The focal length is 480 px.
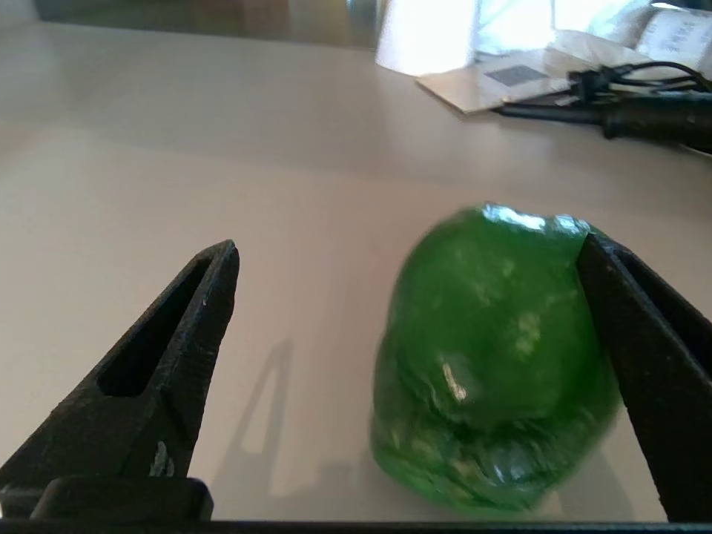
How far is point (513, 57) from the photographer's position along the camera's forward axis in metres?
0.40

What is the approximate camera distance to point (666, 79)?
33.7cm

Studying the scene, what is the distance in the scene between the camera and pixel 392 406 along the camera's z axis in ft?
0.39

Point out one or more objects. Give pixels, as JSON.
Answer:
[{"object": "pepper", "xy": [491, 364]}, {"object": "desk", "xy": [80, 186]}]

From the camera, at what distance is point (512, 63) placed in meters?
0.39

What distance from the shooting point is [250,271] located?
0.830 feet
